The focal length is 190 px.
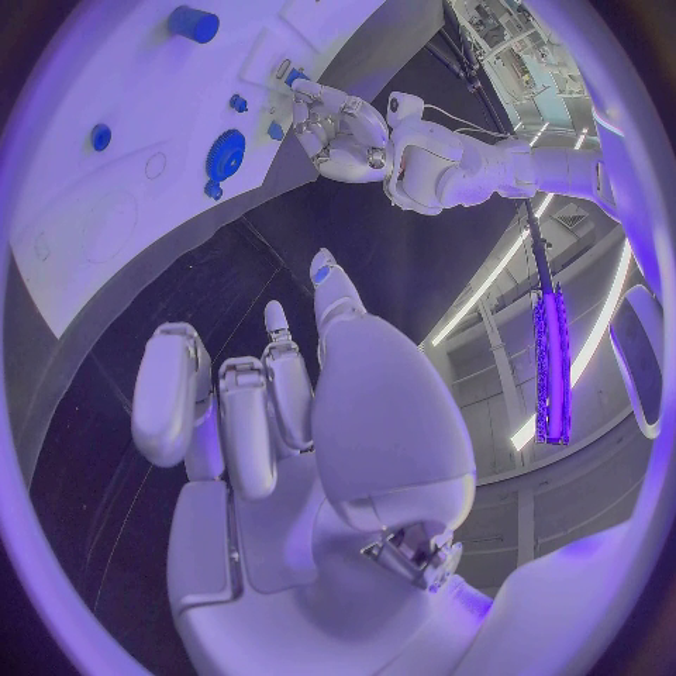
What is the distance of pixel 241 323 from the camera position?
831 mm

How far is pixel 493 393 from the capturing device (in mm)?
2161

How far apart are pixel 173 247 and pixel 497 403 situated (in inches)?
131.84

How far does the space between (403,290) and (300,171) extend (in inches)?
35.05

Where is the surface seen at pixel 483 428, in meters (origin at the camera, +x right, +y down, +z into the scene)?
(2.202, 1.049, 2.108)

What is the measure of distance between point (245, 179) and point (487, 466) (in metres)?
3.171

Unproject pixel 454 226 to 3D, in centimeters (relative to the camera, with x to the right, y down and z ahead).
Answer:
(78.2, -57.1, 98.4)

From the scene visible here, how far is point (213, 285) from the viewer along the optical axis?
75.5 centimetres

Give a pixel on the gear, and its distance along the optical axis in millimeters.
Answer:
[224,151], 167 millimeters

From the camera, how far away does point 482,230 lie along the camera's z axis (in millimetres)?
988

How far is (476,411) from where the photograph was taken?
231.8 centimetres

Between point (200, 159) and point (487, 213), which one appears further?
point (487, 213)

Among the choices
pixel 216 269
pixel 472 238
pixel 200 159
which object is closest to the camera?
pixel 200 159

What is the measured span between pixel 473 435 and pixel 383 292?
2.445 metres

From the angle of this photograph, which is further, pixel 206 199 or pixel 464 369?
pixel 464 369

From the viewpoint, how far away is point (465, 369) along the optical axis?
265.0 cm

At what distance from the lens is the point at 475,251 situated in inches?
41.44

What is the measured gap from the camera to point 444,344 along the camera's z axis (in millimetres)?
2951
